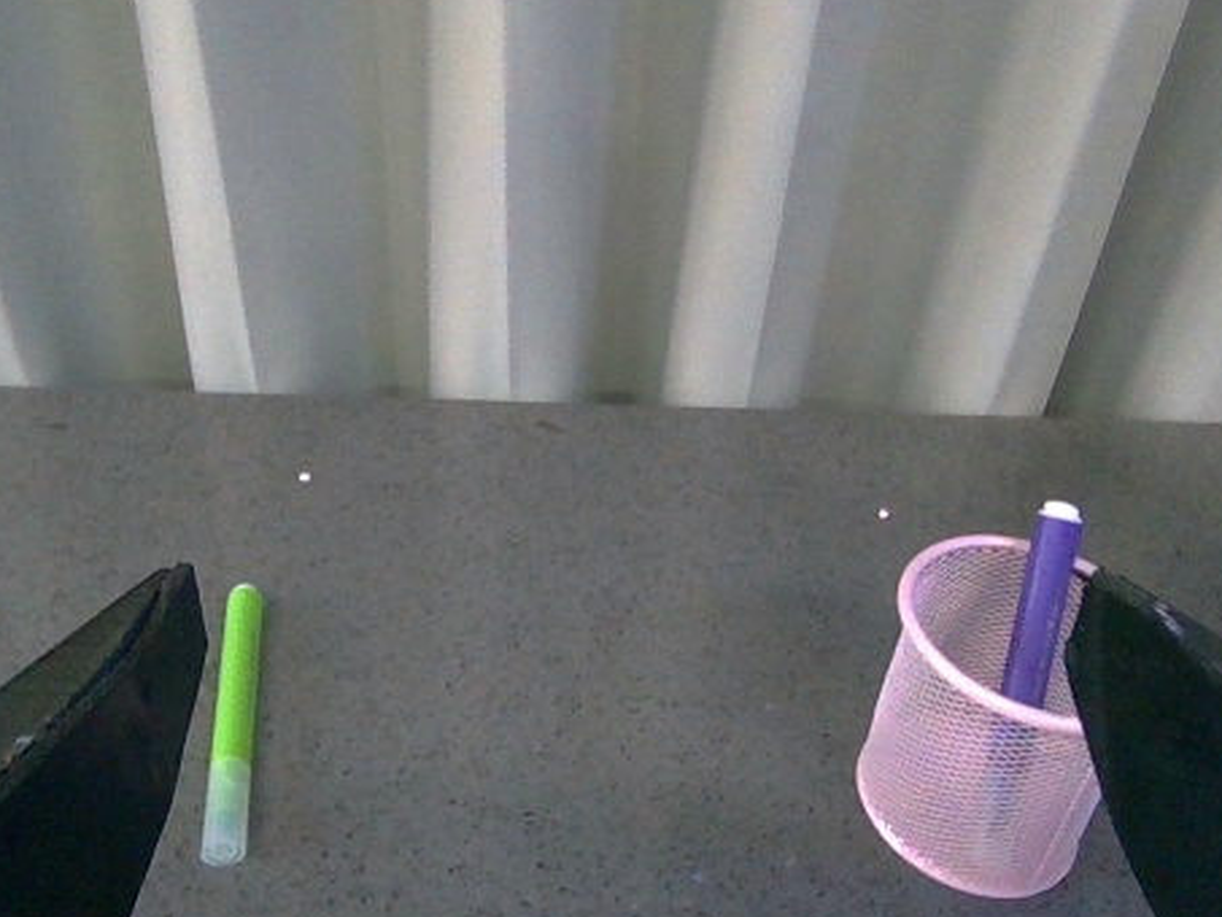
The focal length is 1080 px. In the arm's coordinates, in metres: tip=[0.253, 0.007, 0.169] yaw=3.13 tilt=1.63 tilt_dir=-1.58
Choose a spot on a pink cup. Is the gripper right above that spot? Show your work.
Pink cup: at (988, 805)
Going straight down, the gripper lands: below the image
Error right in the image ≈ 0.153 m
Error up in the image ≈ 0.178 m
Image right, in the arm's axes = (cos(yaw), sin(yaw)) = (cos(3.13), sin(3.13)) = (-1.000, 0.012)
Image up, in the arm's axes = (-sin(yaw), cos(yaw)) = (-0.012, -1.000)
Move = error right × image right + error up × image up = 0.153 × (-1.000, 0.012) + 0.178 × (-0.012, -1.000) = (-0.155, -0.176) m
New position = tip + move = (0.253, 0.007) + (-0.155, -0.176) = (0.098, -0.169) m
Length of the move = √((-0.155)² + (-0.176)²) = 0.235 m
Lined up (within 0.02 m)? 0.235 ≥ 0.02, so no
